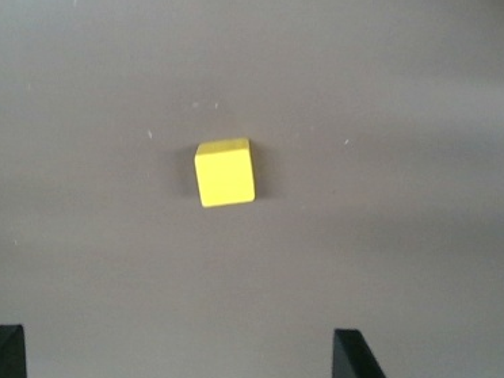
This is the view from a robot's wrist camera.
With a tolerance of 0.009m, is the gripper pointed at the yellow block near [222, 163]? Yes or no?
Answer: no
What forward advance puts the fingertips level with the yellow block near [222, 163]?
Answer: Something like 0.314m.
